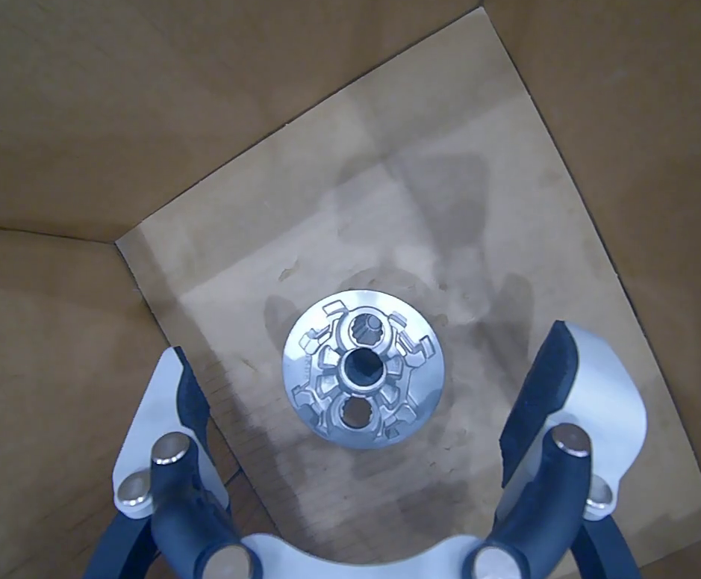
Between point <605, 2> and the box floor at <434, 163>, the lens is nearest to point <605, 2>.
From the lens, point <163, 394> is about 3.9 inches away.
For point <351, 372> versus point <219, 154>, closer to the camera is point <351, 372>.
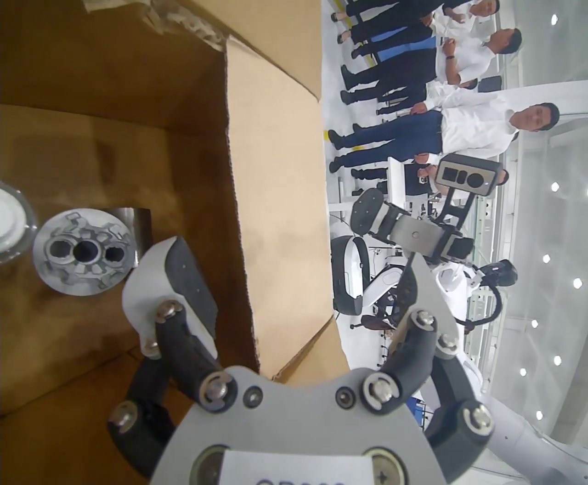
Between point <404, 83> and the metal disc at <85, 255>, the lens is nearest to the metal disc at <85, 255>.
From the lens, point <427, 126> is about 66.3 inches away.
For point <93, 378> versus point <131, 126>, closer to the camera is point <93, 378>.
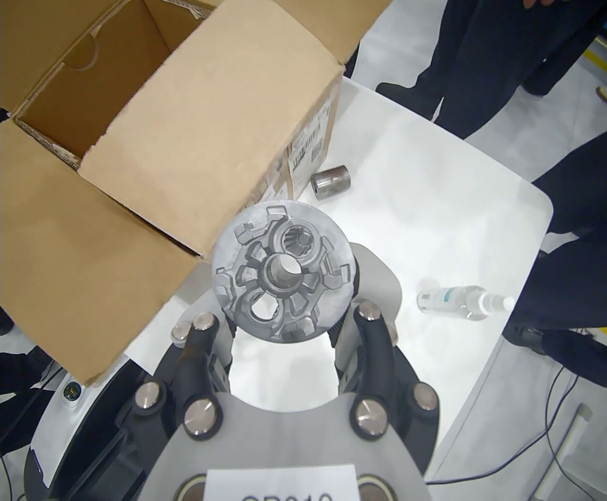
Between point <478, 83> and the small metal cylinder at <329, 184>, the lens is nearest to the small metal cylinder at <329, 184>.
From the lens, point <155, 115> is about 7.1 inches away.
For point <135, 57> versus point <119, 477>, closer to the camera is point <135, 57>.
